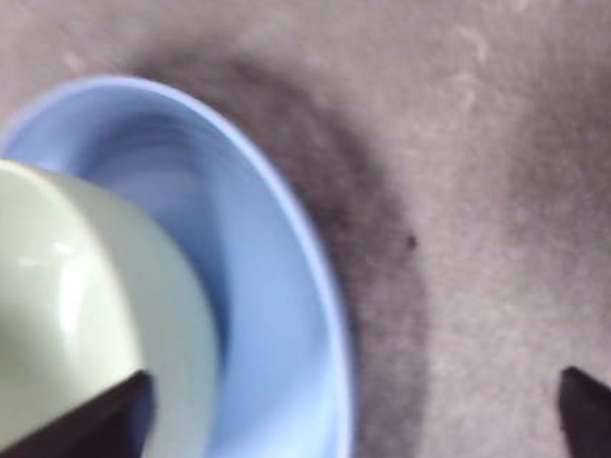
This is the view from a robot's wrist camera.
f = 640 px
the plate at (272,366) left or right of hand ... Left
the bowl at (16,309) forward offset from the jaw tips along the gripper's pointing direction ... 125 mm
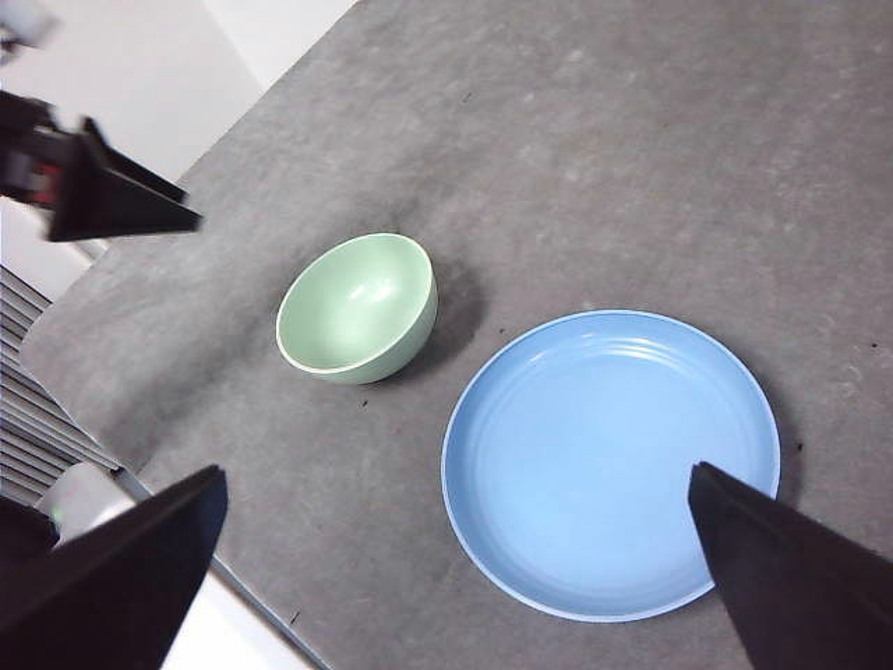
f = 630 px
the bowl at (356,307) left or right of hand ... Left
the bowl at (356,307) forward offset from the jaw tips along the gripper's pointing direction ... 422 mm
